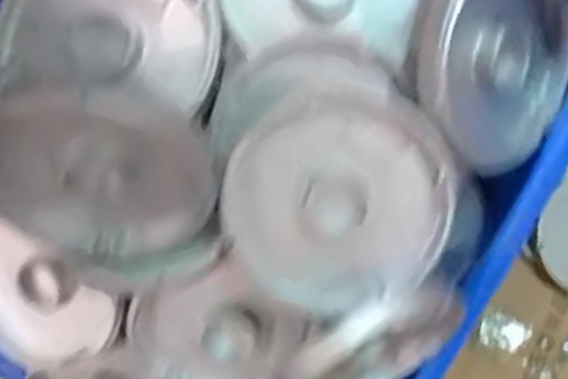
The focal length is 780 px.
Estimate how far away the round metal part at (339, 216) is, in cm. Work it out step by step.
Endpoints: (219, 201), (457, 201)
Real size ≈ 15.1 cm
Size in the image = 457 - 219 = 238 px
Distance from the camera = focal length * real size / size in the image = 780 * 15.1 / 238 = 49.5 cm
